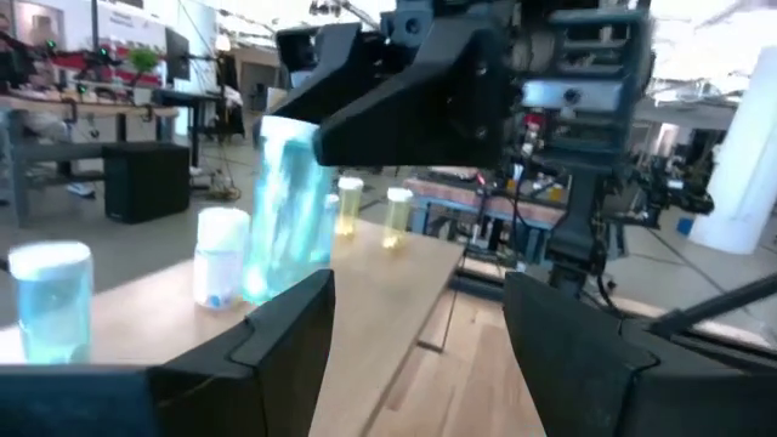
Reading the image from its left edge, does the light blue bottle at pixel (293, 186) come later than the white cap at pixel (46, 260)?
yes

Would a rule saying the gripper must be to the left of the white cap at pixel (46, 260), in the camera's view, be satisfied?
no

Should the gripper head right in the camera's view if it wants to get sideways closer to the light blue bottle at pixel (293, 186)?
no

